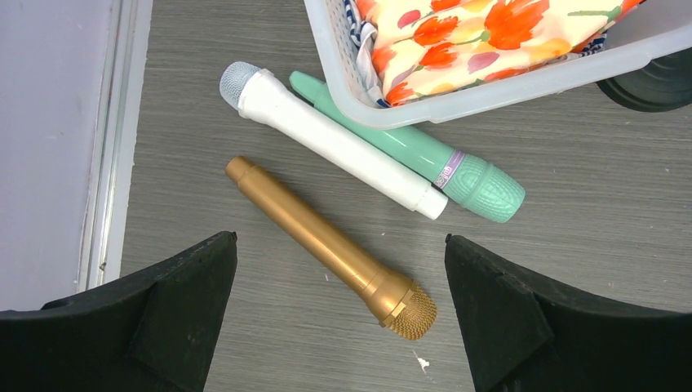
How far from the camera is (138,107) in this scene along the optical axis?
1.231 ft

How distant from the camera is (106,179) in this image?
386 mm

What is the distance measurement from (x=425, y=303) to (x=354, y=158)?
0.139 meters

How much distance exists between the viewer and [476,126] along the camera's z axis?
0.334 metres

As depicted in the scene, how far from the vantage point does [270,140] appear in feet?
1.166

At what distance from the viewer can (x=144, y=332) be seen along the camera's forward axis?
81 millimetres

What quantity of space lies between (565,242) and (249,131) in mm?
322

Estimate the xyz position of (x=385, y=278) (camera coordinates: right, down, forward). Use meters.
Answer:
(0.034, 0.069, 0.302)

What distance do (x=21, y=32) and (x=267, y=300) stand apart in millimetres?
347

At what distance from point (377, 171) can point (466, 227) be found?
0.101m

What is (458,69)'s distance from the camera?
264mm

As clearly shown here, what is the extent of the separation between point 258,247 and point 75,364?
11.68 inches

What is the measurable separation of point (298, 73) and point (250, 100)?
54 millimetres

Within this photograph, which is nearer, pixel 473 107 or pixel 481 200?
pixel 473 107

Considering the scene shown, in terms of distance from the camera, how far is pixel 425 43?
29.1 centimetres

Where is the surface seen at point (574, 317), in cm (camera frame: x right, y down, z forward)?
(4.3, 2.2, 6.5)

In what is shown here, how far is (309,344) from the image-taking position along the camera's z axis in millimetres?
346

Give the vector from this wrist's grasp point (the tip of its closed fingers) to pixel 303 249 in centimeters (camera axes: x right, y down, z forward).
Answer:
(-3.9, 3.3, 20.0)

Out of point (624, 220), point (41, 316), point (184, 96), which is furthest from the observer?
point (184, 96)

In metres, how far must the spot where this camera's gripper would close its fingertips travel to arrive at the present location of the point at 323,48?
0.153

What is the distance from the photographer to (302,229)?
0.318m

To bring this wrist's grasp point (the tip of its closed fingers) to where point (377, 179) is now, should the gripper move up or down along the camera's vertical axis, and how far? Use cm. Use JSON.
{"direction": "up", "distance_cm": 3.5}

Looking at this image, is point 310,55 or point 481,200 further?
point 310,55

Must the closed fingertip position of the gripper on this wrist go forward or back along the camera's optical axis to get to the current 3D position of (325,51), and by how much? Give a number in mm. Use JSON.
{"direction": "forward", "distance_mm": 93}

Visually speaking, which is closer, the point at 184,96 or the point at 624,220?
the point at 624,220

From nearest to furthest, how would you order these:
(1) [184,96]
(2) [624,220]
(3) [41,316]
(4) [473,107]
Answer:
(3) [41,316] → (4) [473,107] → (2) [624,220] → (1) [184,96]

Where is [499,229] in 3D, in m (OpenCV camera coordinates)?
(0.144, 0.029, 0.329)
